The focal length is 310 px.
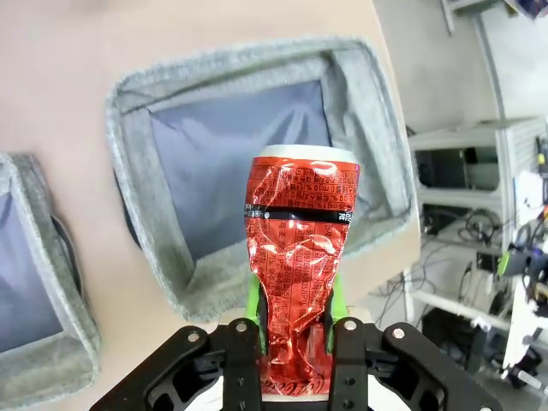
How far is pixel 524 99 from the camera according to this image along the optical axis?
2.077 meters

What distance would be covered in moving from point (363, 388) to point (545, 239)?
182.9 cm

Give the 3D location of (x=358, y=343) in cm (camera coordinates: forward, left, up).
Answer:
(9.7, -2.8, -4.6)

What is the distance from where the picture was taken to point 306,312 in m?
0.124

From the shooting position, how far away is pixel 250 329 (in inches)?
4.26

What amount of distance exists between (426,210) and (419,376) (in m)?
1.585

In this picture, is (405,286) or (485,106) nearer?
(405,286)

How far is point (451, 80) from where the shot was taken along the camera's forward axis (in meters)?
1.904

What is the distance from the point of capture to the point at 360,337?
10.1 centimetres

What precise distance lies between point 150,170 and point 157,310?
0.151 m

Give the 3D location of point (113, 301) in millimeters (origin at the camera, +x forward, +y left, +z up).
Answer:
(290, 174, -97)

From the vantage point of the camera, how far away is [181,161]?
304mm

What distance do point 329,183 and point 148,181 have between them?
22.5cm

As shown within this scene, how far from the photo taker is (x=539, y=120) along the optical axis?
4.038 feet

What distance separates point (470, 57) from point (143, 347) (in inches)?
112.71

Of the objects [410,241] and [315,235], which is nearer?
[315,235]

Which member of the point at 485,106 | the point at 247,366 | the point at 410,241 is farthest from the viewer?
the point at 485,106

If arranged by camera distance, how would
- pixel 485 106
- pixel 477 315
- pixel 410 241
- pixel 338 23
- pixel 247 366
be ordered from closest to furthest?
pixel 247 366, pixel 338 23, pixel 410 241, pixel 477 315, pixel 485 106

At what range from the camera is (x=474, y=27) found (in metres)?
2.077

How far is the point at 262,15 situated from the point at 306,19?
2.54 inches

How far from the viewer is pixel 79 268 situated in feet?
0.886

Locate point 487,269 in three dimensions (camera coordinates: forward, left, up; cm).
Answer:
(119.2, -97.5, -27.4)

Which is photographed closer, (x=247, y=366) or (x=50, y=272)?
(x=247, y=366)
